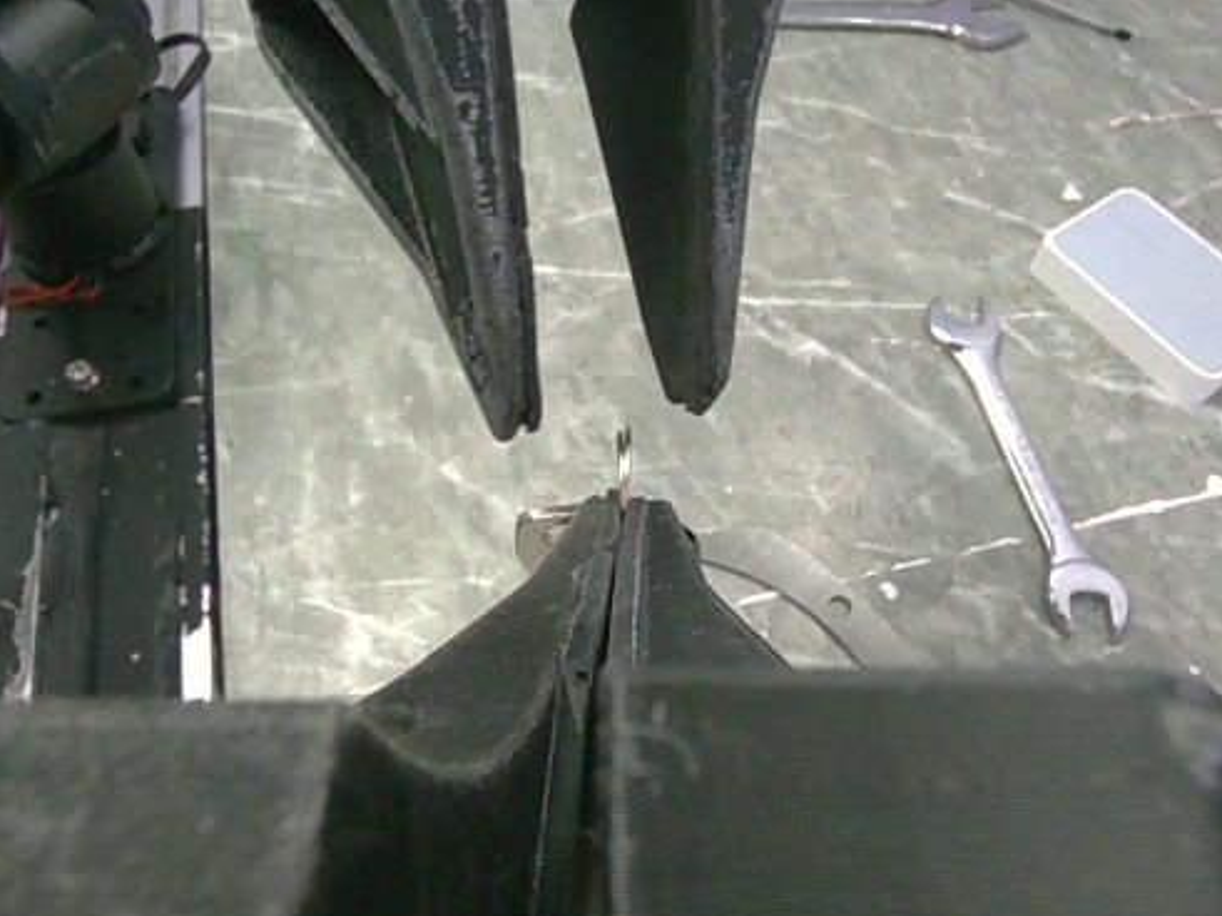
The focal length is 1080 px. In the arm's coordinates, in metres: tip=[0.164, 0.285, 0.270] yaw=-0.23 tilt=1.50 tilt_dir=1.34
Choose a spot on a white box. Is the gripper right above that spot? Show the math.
White box: at (1123, 260)
Spot straight below the gripper: (607, 904)
Gap right in the image ≈ 0.233 m
Gap up in the image ≈ 0.281 m
Image right, in the arm's axes = (cos(yaw), sin(yaw)) = (cos(-0.23), sin(-0.23)) = (0.974, -0.228)
Image up, in the arm's axes = (-sin(yaw), cos(yaw)) = (0.228, 0.974)
Move = gap right × image right + gap up × image up = 0.233 × (0.974, -0.228) + 0.281 × (0.228, 0.974) = (0.291, 0.221) m
New position = tip + move = (0.164, 0.285) + (0.291, 0.221) = (0.455, 0.506) m
Length of the move = √(0.291² + 0.221²) = 0.365 m
Lined up (within 0.02 m)? 0.365 ≥ 0.02, so no
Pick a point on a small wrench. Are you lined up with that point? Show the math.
Small wrench: at (1081, 581)
Spot straight below the gripper: (607, 904)
Gap right in the image ≈ 0.185 m
Gap up in the image ≈ 0.121 m
Image right, in the arm's axes = (cos(yaw), sin(yaw)) = (cos(-0.23), sin(-0.23)) = (0.974, -0.228)
Image up, in the arm's axes = (-sin(yaw), cos(yaw)) = (0.228, 0.974)
Move = gap right × image right + gap up × image up = 0.185 × (0.974, -0.228) + 0.121 × (0.228, 0.974) = (0.208, 0.076) m
New position = tip + move = (0.164, 0.285) + (0.208, 0.076) = (0.372, 0.361) m
Length of the move = √(0.208² + 0.076²) = 0.221 m
Lined up (within 0.02 m)? 0.221 ≥ 0.02, so no
